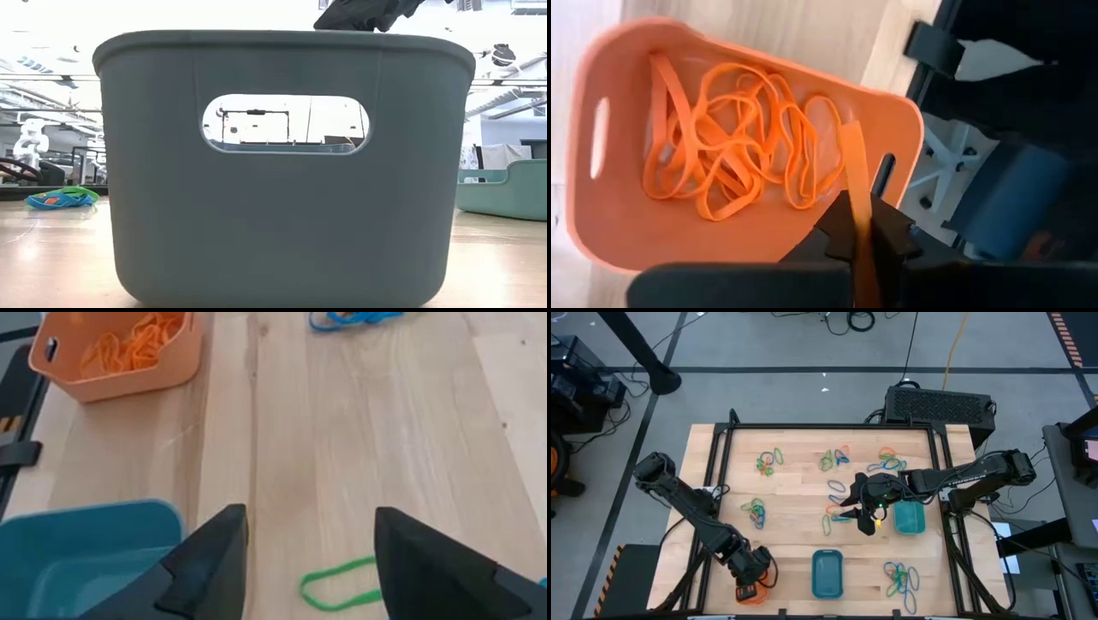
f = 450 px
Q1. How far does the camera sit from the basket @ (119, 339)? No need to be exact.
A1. Its depth is about 47 centimeters.

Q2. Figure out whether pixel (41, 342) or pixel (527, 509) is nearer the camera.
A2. I'd say pixel (527, 509).

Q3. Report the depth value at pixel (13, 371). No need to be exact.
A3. 191 centimeters.

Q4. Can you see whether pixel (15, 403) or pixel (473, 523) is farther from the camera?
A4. Pixel (15, 403) is the more distant one.

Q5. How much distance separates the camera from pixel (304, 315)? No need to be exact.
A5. The depth is 44 centimeters.

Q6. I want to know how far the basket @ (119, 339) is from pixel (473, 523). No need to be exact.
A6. Best guess: 38 centimeters.

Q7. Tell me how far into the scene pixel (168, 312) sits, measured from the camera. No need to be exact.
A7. It's about 45 centimeters away.

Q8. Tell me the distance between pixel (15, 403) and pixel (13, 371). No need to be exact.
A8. That's roughly 21 centimeters.

